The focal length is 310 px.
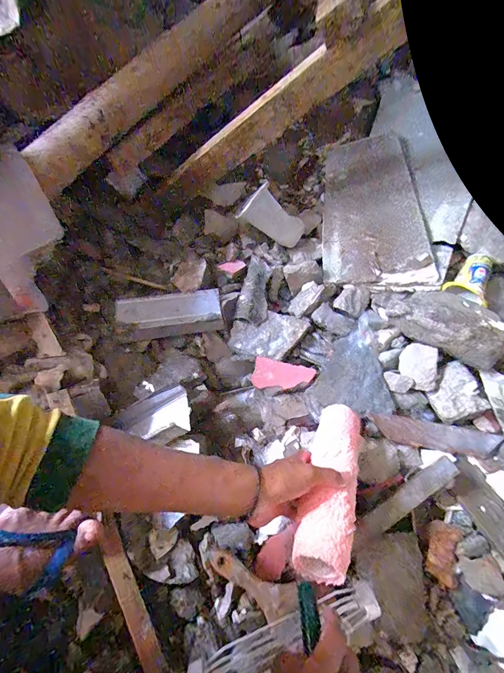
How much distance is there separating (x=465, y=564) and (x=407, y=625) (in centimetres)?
11.9

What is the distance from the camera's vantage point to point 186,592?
419 millimetres

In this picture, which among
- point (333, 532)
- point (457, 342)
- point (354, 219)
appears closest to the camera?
point (333, 532)

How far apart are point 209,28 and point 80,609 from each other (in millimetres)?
834

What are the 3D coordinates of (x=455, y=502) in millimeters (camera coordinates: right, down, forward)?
(314, 256, 480)

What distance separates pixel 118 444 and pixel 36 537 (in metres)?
0.199

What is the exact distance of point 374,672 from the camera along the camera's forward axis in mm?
398

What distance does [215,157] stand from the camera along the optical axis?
61.6cm

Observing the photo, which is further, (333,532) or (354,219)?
(354,219)

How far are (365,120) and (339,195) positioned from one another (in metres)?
0.325

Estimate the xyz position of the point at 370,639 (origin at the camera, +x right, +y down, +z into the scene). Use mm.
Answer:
(156, 400, 412)

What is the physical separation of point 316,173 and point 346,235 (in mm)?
228

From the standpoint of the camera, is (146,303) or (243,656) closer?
(243,656)

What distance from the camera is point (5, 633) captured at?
13.95 inches

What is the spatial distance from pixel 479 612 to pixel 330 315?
480 mm

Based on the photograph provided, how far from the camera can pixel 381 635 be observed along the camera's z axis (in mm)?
414

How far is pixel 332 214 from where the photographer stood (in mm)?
691

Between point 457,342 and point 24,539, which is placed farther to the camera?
point 457,342

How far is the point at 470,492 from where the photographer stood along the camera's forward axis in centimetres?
48.6

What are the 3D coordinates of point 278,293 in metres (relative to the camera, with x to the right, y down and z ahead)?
(0.054, -0.088, 0.644)

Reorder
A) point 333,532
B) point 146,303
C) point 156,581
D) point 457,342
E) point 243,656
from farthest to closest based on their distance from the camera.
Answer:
point 146,303
point 457,342
point 156,581
point 243,656
point 333,532

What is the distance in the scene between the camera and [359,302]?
616mm

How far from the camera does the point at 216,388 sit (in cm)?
56.1
